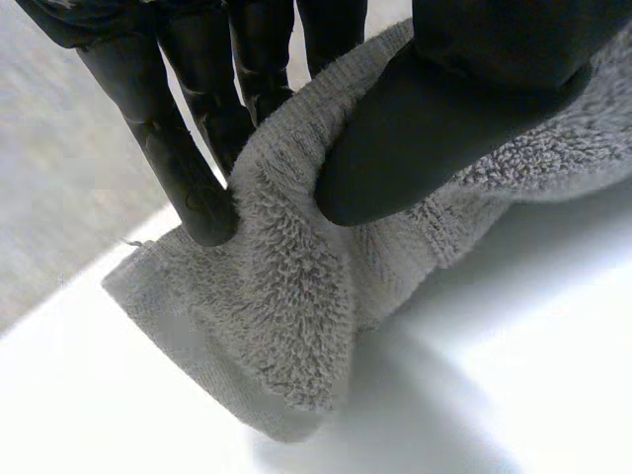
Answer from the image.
depth reading for the spot at x=73, y=292: 521 mm
sensor-to-spot at x=66, y=107 distance: 486 mm
the spot at x=64, y=179 rearward offset from the spot at x=168, y=381: 169 mm
true distance the spot at x=60, y=197 to the spot at x=100, y=304: 160 mm
the spot at x=100, y=304 z distance from camera: 474 mm
